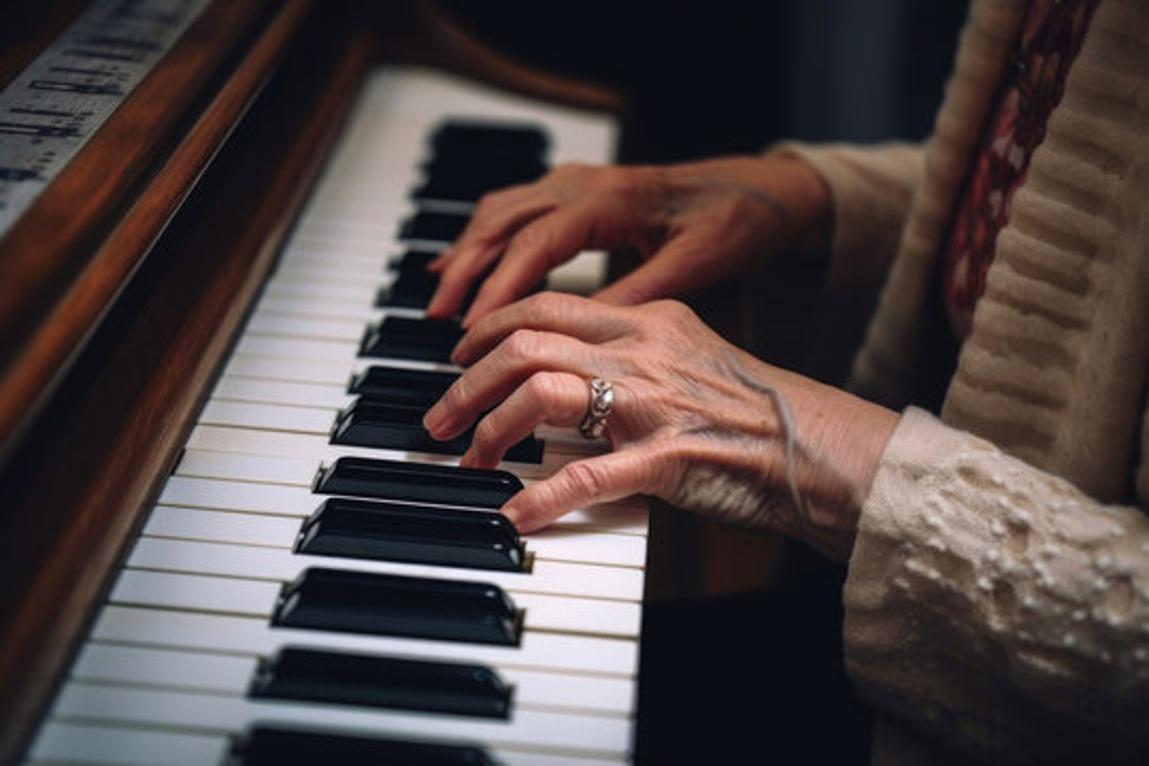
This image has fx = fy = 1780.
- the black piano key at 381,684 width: 0.012 metres
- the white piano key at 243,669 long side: 0.142 metres
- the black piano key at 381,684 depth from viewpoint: 0.449 metres
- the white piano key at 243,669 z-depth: 0.452 metres
